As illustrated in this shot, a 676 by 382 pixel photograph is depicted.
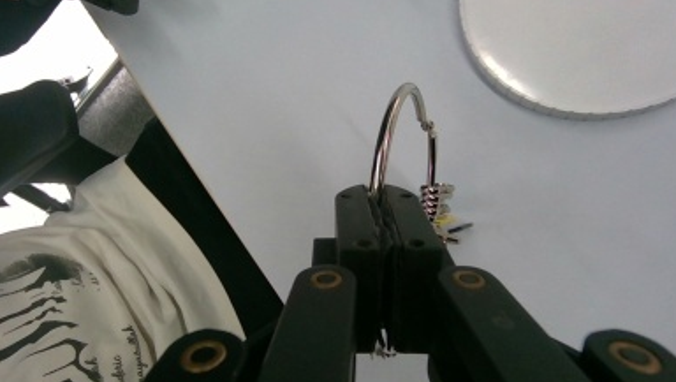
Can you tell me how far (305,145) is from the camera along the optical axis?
31.3 centimetres

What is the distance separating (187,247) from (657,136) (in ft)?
1.405

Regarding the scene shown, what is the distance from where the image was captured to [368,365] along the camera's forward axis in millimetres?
284

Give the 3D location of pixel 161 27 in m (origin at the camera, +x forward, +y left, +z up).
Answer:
(0.377, 0.174, 0.161)

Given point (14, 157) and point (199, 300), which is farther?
point (14, 157)

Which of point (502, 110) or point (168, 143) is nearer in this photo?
point (502, 110)

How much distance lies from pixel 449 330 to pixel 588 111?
224 millimetres

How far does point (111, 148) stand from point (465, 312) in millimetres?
1474

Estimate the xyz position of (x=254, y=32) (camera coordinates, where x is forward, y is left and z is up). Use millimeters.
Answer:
(337, 73, 139)

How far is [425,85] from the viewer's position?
0.920 feet

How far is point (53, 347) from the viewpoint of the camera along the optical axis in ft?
1.254

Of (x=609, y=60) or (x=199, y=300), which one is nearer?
(x=609, y=60)

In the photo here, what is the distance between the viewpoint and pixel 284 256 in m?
0.315

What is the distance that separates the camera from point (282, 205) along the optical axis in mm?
318

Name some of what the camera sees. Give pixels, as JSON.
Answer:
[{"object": "key ring", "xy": [400, 138]}]

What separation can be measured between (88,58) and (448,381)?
1.585m

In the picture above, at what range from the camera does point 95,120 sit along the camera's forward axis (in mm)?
1326

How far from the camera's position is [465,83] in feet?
0.885
